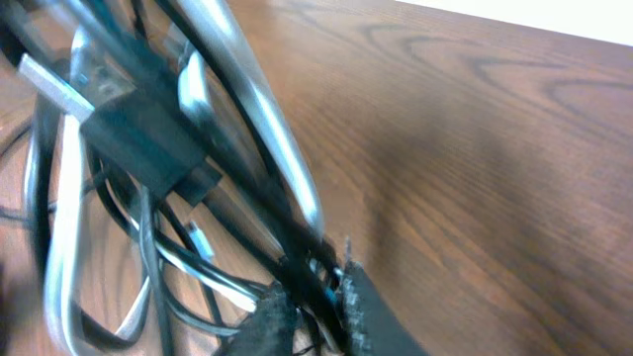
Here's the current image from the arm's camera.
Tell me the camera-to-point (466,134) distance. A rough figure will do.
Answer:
13 inches
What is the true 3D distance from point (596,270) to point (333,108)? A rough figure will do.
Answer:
12 inches
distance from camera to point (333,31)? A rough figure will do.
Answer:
22 inches
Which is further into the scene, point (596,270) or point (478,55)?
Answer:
Point (478,55)
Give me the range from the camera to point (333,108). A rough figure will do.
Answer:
17 inches
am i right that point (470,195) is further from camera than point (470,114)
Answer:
No
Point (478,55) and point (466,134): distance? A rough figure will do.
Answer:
6 inches
